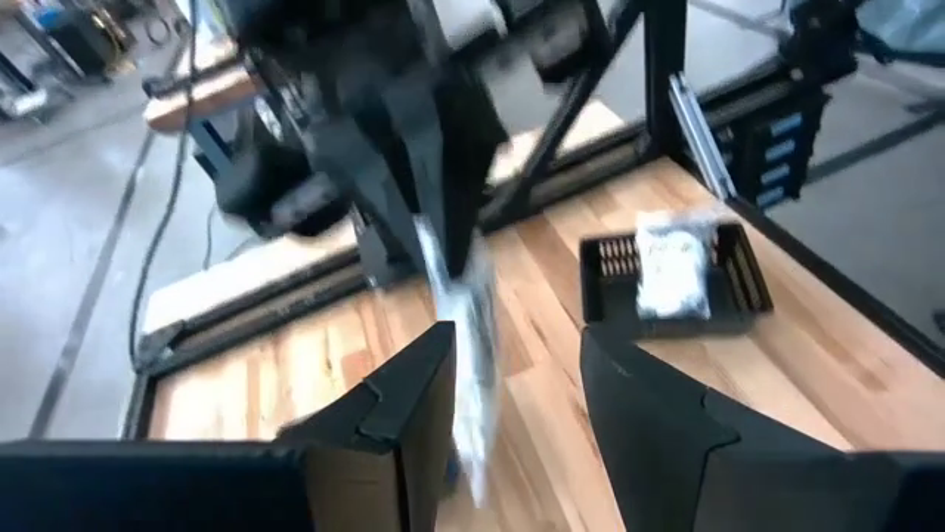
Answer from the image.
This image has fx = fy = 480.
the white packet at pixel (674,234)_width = 0.061 meters
